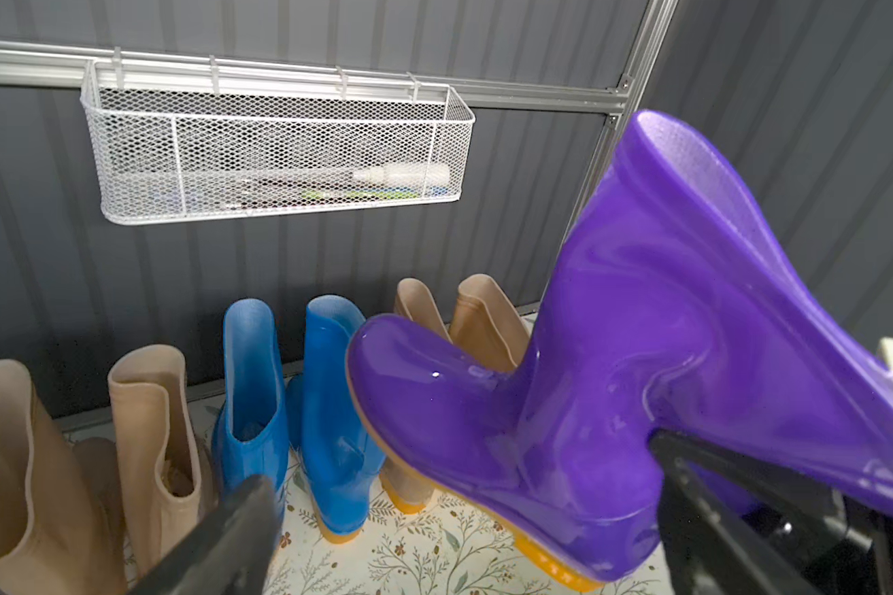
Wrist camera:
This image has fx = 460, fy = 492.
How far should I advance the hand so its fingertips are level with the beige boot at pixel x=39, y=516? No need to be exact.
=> 0.14 m forward.
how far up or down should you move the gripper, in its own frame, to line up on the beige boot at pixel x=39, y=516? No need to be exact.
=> 0.22 m down.
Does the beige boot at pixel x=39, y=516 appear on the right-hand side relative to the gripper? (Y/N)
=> N
